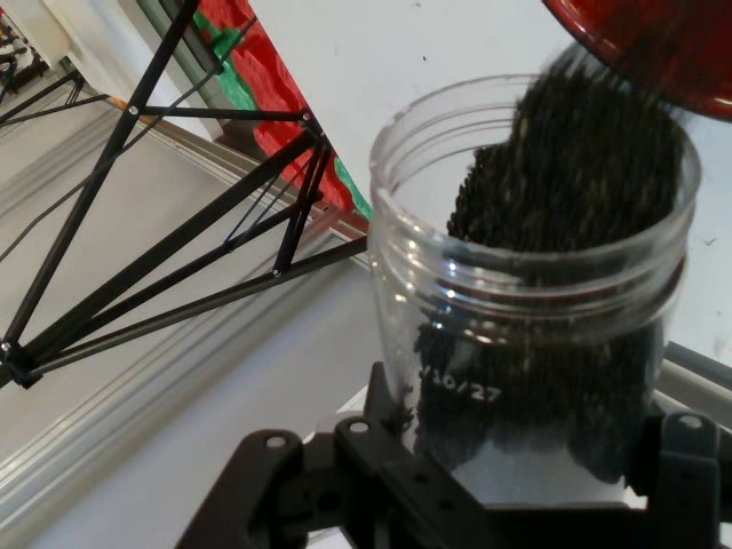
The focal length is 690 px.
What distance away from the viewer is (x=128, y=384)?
978 millimetres

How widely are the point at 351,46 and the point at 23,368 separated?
472mm

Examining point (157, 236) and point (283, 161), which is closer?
point (283, 161)

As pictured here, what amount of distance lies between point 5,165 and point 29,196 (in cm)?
47.8

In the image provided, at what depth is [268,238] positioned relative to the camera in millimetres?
1157

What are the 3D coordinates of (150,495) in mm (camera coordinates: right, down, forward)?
(-268, 276, 868)

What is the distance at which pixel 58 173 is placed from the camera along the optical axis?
2319mm

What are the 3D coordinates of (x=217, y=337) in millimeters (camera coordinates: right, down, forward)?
(-215, 92, 1003)

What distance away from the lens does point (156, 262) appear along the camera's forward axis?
30.40 inches

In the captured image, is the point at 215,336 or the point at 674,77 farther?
the point at 215,336

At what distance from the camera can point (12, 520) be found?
3.033ft

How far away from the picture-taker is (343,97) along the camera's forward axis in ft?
1.938

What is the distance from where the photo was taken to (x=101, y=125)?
2.513 meters

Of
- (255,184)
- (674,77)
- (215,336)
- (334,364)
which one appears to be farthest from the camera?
(215,336)

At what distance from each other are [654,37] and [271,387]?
0.778 m

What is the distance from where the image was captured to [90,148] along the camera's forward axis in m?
2.364

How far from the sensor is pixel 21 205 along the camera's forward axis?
2.230 m

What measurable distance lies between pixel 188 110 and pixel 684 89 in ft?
2.158

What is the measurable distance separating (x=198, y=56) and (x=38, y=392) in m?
0.579

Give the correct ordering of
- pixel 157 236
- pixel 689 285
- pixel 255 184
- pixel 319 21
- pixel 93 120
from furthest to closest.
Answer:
pixel 93 120
pixel 157 236
pixel 255 184
pixel 319 21
pixel 689 285

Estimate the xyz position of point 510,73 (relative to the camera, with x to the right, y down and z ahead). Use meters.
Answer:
(0.078, -0.109, 0.376)

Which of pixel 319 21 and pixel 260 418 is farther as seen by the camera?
pixel 260 418

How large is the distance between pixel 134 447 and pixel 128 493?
7.6 centimetres
